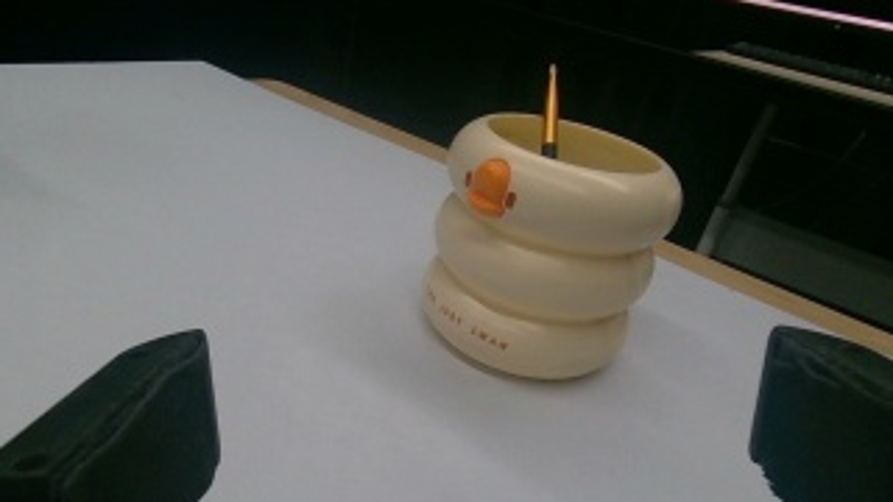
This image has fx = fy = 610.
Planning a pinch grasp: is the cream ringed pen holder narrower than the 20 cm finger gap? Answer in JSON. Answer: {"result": true}
